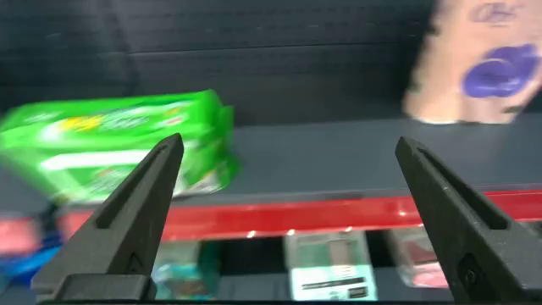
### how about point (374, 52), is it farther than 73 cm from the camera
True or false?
False

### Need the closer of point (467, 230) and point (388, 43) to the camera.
I'd say point (467, 230).

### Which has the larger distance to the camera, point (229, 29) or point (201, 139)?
That's point (229, 29).

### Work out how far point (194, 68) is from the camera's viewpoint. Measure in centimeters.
It's about 51.8 cm away.

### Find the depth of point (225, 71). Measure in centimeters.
52.0 cm, roughly.

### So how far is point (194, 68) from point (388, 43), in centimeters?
It's about 35.1 cm.

